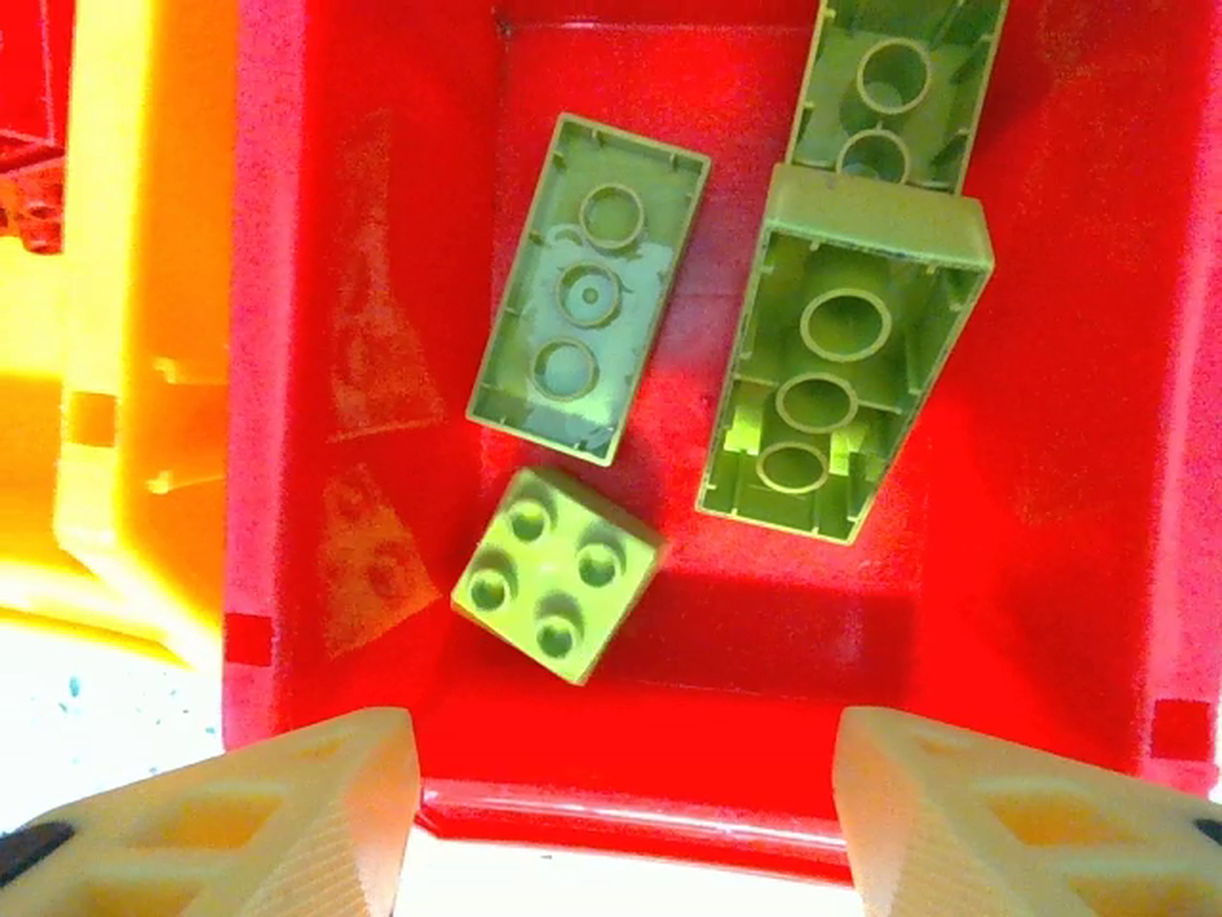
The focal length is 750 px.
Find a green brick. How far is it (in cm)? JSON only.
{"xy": [871, 272], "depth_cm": 10.8}
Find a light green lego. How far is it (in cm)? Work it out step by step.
Position in the image: (617, 195)
Opposite edges: (538, 443), (637, 135)
Span in the image = √((637 - 538)² + (443 - 135)²) = 324 px
True span ≈ 6.3 cm
Depth = focal length × true span / span in the image = 750 × 6.3 / 324 = 14.6 cm
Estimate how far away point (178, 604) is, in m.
0.12
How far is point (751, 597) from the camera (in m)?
0.16
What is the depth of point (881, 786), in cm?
7.9
